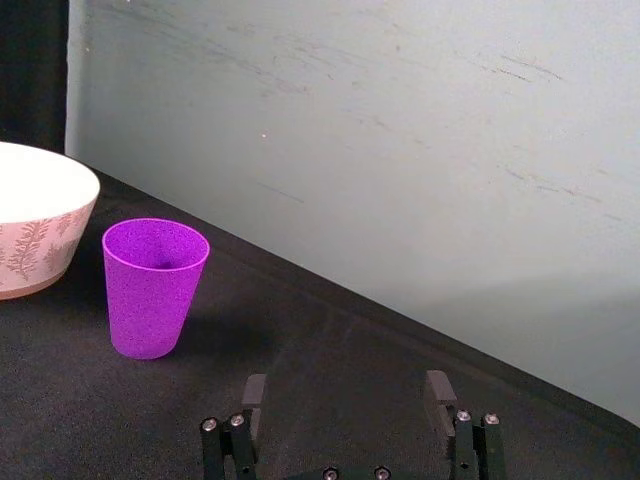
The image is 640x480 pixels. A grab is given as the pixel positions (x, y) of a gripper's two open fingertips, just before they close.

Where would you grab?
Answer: [[80, 264], [215, 285]]

